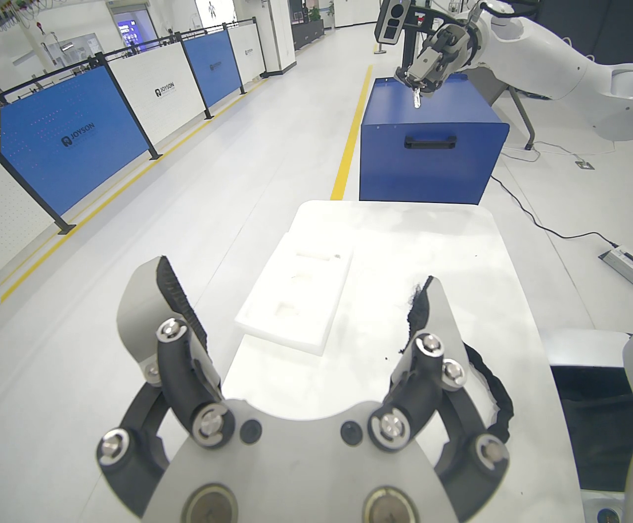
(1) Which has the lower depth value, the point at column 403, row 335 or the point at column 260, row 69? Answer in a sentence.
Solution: The point at column 403, row 335 is nearer.
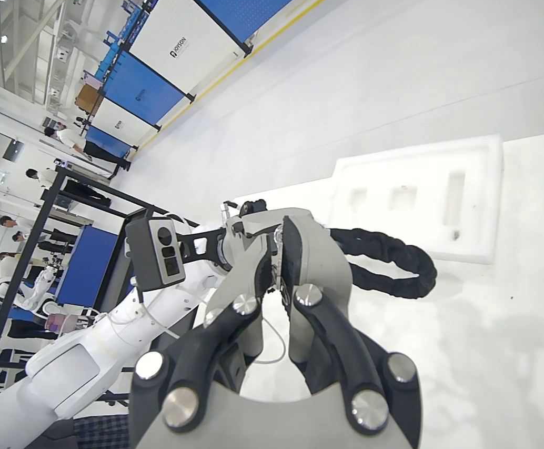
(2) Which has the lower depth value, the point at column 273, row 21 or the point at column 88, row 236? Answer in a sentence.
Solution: The point at column 88, row 236 is nearer.
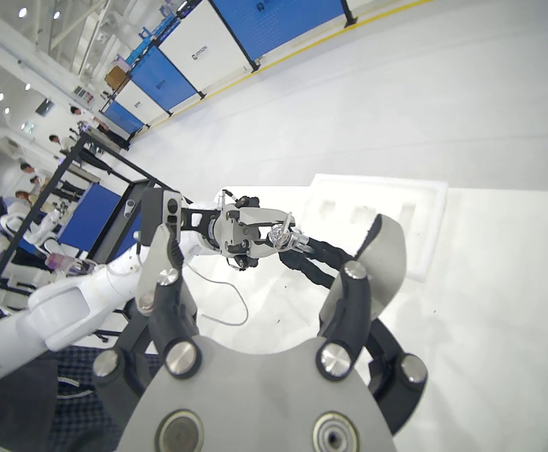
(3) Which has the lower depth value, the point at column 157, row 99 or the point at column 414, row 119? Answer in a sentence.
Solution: The point at column 414, row 119 is nearer.
